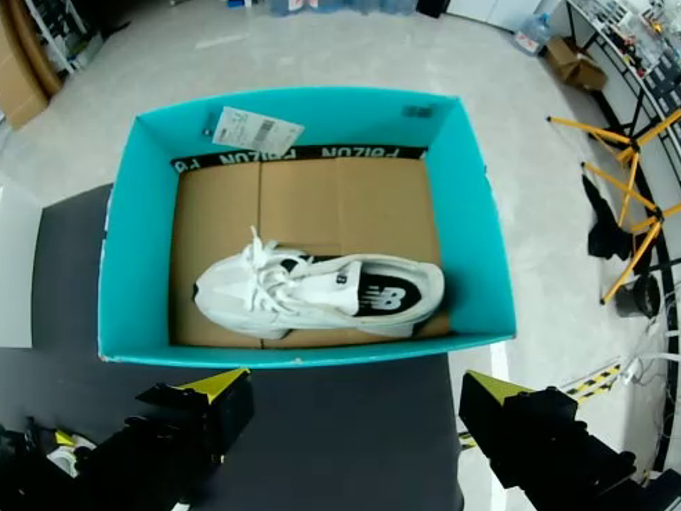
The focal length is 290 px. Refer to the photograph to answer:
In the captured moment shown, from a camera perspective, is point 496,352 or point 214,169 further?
point 496,352

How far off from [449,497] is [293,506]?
0.776ft

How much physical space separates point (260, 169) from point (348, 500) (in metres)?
0.506

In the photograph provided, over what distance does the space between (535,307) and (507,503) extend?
1069 millimetres

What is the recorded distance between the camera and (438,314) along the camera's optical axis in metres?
0.368

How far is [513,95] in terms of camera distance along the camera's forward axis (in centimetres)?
156.6

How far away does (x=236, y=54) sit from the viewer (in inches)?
60.85

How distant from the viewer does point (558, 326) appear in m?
1.163

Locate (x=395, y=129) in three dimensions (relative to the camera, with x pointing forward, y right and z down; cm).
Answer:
(36.4, 7.2, -17.1)

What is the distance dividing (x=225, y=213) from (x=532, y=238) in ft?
4.764

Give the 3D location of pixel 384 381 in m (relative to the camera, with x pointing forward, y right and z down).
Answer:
(0.358, 0.057, 0.166)

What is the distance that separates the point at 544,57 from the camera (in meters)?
1.785

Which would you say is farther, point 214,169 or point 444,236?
point 214,169

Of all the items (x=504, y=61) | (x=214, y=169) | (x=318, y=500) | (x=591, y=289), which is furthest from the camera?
(x=504, y=61)

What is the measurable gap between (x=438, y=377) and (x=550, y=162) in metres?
1.765

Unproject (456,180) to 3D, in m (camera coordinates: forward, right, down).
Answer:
(0.335, 0.142, -0.095)

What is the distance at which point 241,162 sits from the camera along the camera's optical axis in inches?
16.38

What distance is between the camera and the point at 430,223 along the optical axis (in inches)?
16.11

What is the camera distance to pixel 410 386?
357 millimetres

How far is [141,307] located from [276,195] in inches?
9.47

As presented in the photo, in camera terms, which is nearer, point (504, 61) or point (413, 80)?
point (413, 80)

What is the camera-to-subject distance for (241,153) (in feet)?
1.299

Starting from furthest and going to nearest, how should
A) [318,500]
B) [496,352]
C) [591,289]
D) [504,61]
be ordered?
[504,61] → [591,289] → [496,352] → [318,500]
